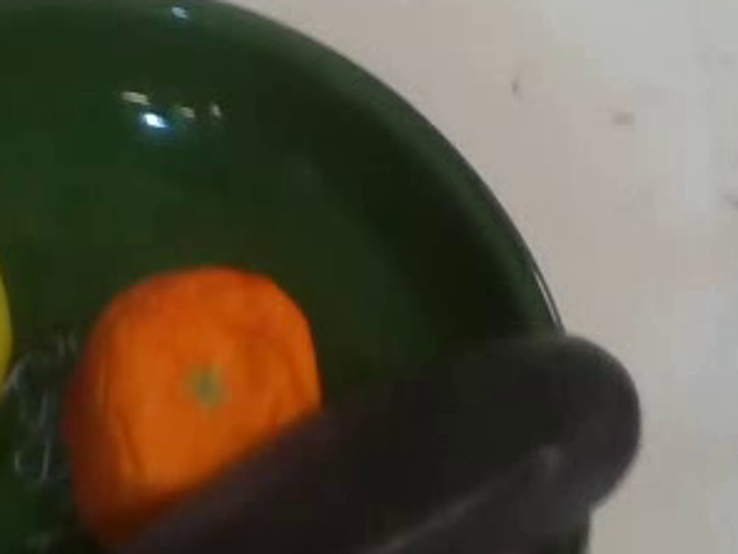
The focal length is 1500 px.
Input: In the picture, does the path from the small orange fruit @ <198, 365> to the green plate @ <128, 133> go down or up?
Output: up
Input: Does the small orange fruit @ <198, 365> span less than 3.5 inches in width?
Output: yes
